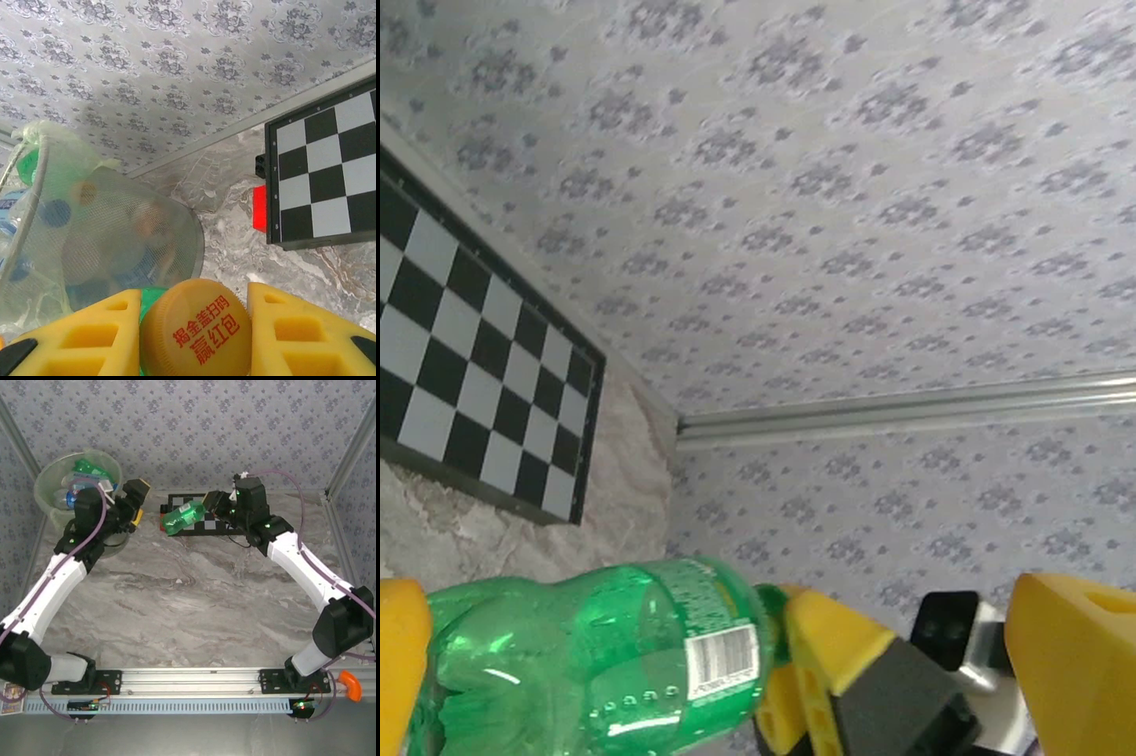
the checkerboard @ [399, 363] lateral displacement = 0.204 m left.
fingertip plane to the checkerboard @ [399, 363] = 0.295 m.
